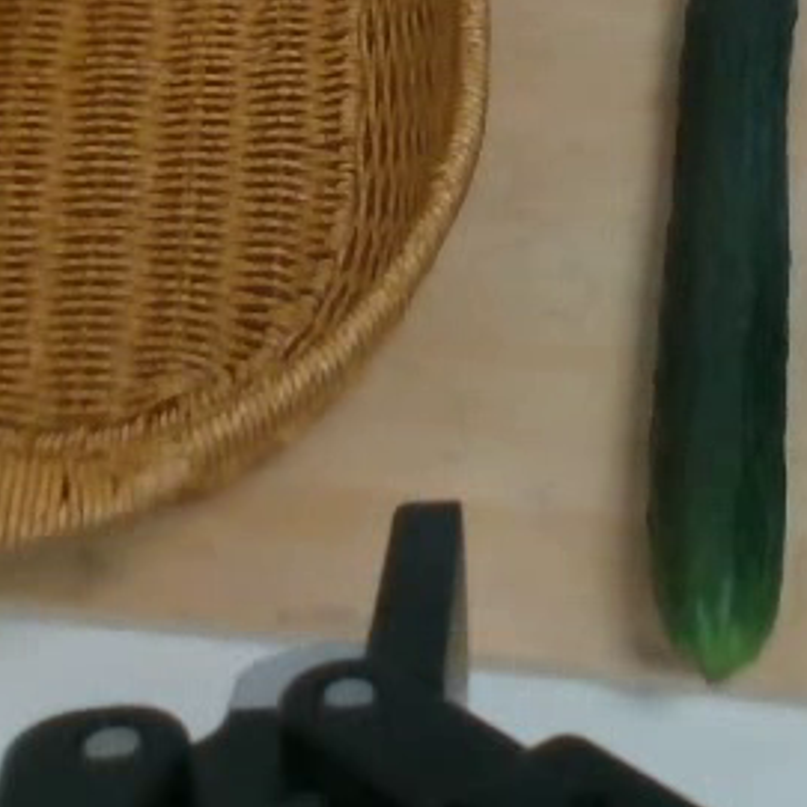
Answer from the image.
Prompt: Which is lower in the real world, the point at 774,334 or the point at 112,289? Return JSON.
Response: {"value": "point at 112,289"}

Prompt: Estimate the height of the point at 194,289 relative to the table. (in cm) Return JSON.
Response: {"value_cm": 1.6}

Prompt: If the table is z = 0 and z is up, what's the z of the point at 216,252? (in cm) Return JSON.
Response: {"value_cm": 1.6}

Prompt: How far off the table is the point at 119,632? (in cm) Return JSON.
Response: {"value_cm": 0.0}

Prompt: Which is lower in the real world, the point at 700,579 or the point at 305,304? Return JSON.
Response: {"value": "point at 305,304"}

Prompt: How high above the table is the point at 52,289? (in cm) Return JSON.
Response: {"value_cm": 1.6}

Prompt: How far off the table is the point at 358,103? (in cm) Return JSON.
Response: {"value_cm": 1.5}

